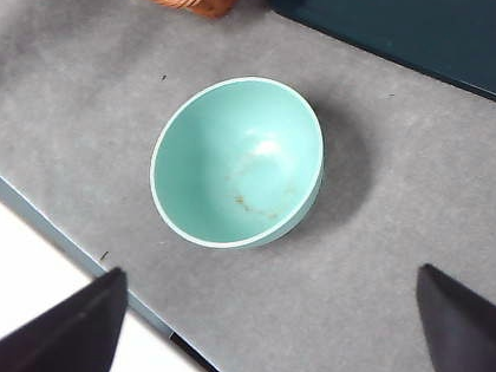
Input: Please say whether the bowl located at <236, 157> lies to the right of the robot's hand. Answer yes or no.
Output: no
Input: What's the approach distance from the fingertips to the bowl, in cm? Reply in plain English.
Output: Along where the gripper points, the separation between its tips and the bowl is 27.7 centimeters.
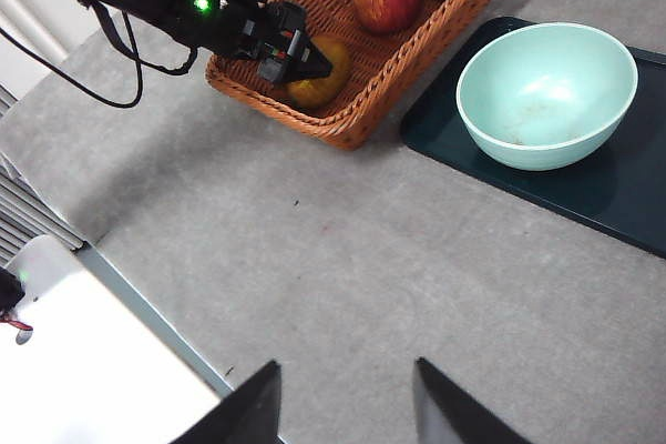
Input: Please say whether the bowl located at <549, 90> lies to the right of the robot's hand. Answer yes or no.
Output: yes
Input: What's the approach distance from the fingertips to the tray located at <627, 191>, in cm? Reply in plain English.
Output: Along where the gripper points, the separation between its tips and the tray located at <627, 191> is 24.5 centimeters.
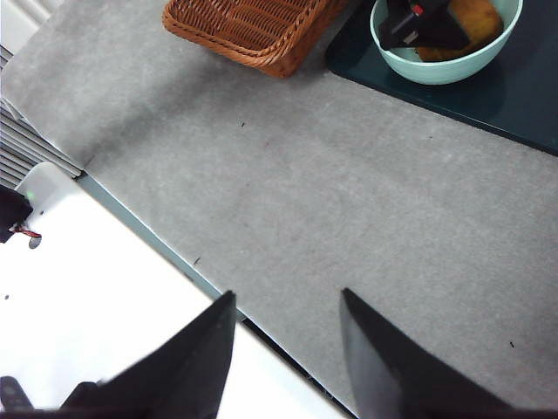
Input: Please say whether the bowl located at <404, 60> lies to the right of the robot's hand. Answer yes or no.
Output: yes
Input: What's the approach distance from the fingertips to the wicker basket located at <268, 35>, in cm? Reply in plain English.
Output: Along where the gripper points, the separation between its tips and the wicker basket is 40.1 centimeters.
